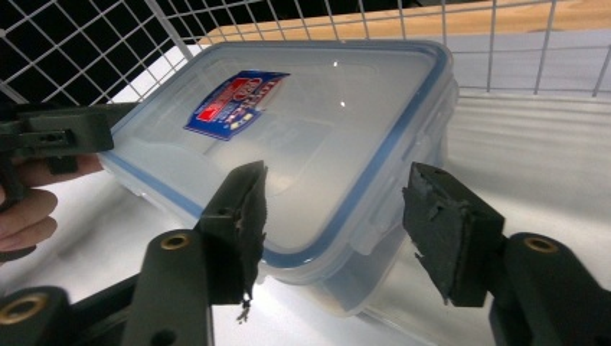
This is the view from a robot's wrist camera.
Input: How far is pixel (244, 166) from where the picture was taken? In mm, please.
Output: 93 millimeters
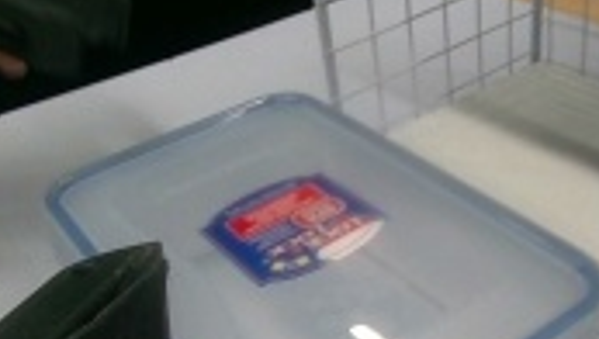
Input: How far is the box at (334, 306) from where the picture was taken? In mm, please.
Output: 222 millimeters
